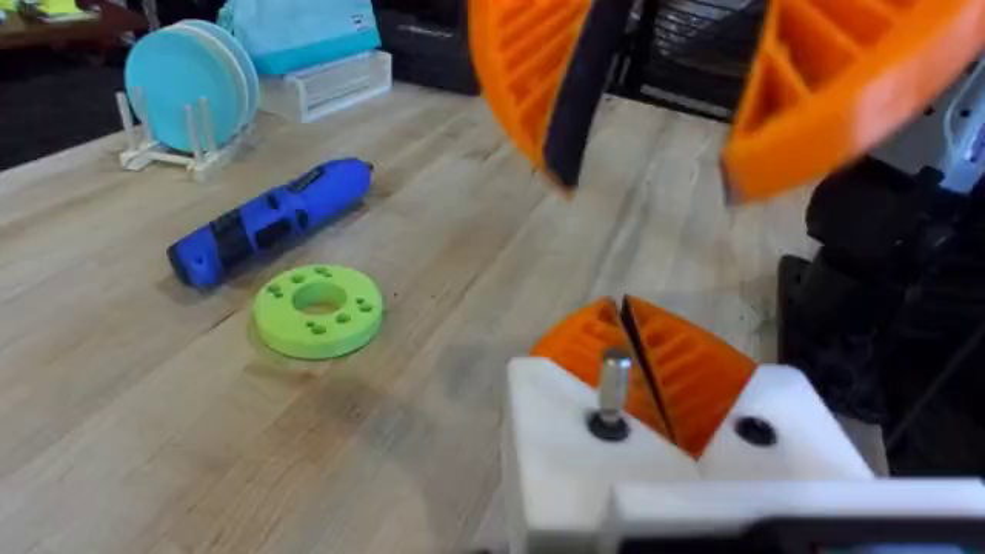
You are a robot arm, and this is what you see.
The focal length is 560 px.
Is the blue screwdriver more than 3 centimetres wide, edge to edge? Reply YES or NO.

YES

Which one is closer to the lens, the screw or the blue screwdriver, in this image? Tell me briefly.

The screw, I think.

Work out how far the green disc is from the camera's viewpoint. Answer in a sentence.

Its depth is about 41.4 centimetres.

